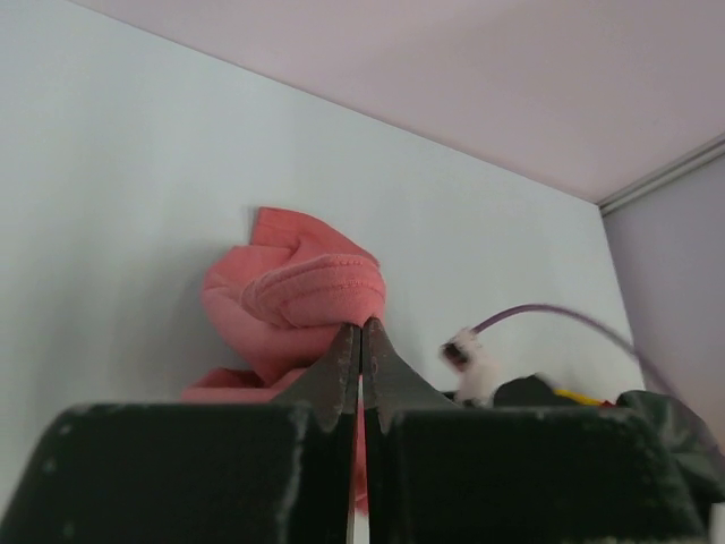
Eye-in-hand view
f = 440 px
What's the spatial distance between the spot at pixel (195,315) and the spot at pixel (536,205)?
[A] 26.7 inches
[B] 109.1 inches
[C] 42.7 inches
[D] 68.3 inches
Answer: A
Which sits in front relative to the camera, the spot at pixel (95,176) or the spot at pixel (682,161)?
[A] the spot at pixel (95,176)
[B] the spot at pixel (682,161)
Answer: A
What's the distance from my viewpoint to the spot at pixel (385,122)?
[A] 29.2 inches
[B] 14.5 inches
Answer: A
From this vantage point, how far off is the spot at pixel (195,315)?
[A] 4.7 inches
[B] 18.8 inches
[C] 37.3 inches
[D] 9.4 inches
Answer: B
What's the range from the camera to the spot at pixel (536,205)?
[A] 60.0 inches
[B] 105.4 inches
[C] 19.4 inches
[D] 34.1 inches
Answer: D
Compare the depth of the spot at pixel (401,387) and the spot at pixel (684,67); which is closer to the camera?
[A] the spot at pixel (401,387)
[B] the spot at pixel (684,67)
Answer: A
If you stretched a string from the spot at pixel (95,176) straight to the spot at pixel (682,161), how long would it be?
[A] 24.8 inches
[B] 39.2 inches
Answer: B
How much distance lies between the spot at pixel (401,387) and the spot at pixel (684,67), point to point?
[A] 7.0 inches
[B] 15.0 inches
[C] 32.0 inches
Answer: C
